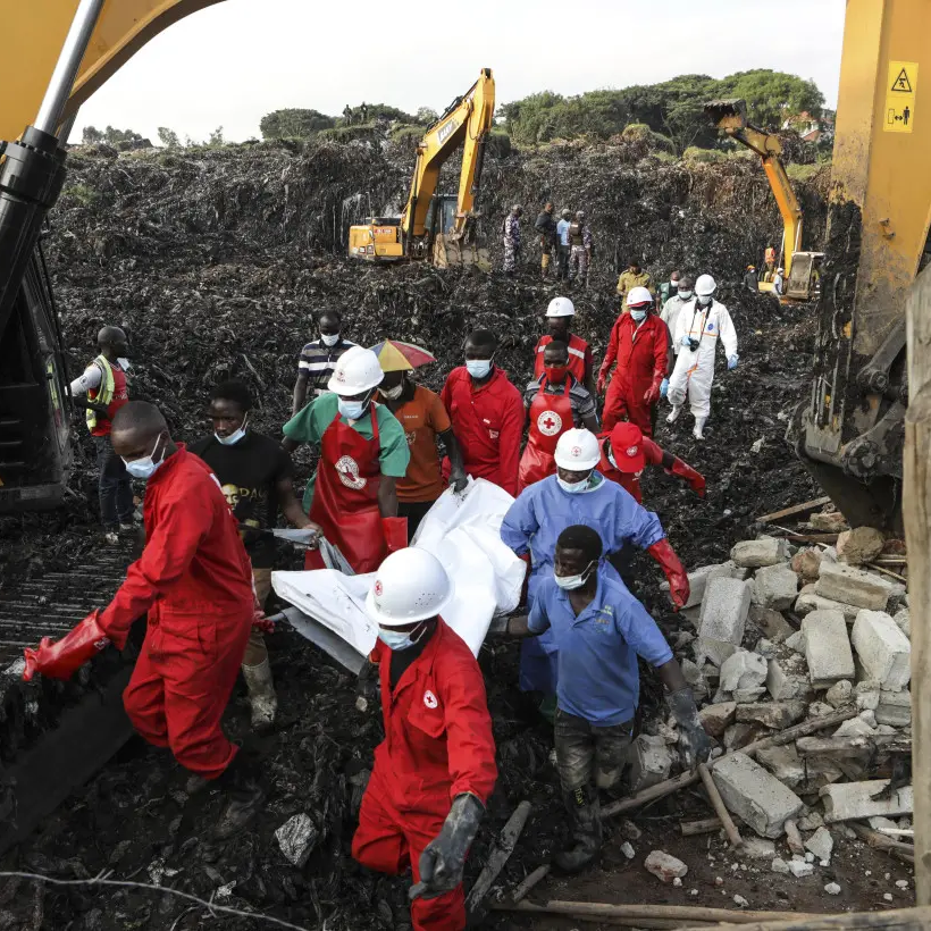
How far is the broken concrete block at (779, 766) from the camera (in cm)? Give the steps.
Opposite edges: (757, 750), (799, 785)
Real span ≈ 27.3 cm
Apparent span = √((799 - 757)² + (785 - 750)²) = 55 px
Focal length ≈ 880 px
Distance = focal length × real span / apparent span = 880 × 27.3 / 55 = 436.8 cm
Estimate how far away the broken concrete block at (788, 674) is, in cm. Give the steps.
Opposite edges: (791, 655), (790, 699)
Real span ≈ 24.4 cm
Apparent span = √((791 - 790)² + (699 - 655)²) = 44 px
Distance = focal length × real span / apparent span = 880 × 24.4 / 44 = 488.0 cm
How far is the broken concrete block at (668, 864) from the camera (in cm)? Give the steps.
Opposite edges: (646, 856), (683, 877)
Real span ≈ 18.6 cm
Apparent span = √((683 - 646)² + (877 - 856)²) = 43 px
Distance = focal length × real span / apparent span = 880 × 18.6 / 43 = 380.7 cm
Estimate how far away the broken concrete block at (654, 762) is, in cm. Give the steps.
Opposite edges: (643, 733), (643, 789)
Real span ≈ 27.9 cm
Apparent span = 789 - 733 = 56 px
Distance = focal length × real span / apparent span = 880 × 27.9 / 56 = 438.4 cm
